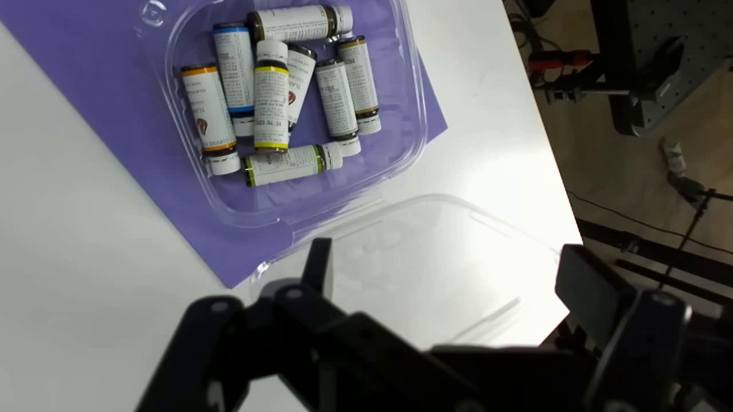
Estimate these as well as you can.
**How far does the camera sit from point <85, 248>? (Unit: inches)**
12.0 inches

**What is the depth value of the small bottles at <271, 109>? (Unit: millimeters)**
298 millimeters

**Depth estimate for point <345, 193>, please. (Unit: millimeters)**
391 millimeters

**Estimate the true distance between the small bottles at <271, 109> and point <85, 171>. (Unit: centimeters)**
13.6 centimeters

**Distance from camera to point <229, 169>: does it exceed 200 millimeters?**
yes

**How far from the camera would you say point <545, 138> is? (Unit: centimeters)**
50.3 centimeters

